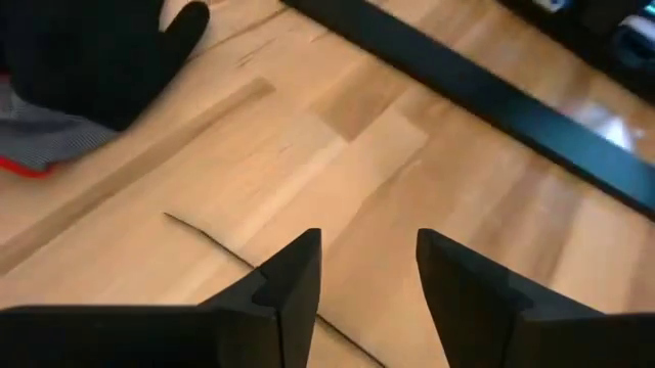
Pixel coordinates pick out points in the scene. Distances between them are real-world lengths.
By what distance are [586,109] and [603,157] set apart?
0.205ft

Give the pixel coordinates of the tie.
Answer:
[221, 243]

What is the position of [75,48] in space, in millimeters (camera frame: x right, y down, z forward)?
(-149, -81, 191)

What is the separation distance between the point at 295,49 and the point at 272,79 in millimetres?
40

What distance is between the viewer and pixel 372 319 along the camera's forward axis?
19.5 centimetres

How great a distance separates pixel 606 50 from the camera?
34.7cm

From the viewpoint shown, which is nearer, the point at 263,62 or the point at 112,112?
the point at 112,112

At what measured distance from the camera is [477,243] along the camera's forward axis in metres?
0.235

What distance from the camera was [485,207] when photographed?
9.88 inches

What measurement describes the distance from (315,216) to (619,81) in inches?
15.22

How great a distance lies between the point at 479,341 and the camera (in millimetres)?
69

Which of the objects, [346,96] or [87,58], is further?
[346,96]

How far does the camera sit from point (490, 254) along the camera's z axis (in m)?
0.233

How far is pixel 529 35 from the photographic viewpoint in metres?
0.371

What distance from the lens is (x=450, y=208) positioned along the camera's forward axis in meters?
0.243

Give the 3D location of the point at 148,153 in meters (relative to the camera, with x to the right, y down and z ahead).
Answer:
(-0.115, -0.021, 0.208)

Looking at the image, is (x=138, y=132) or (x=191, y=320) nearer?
(x=191, y=320)

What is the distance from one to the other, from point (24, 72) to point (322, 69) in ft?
0.620
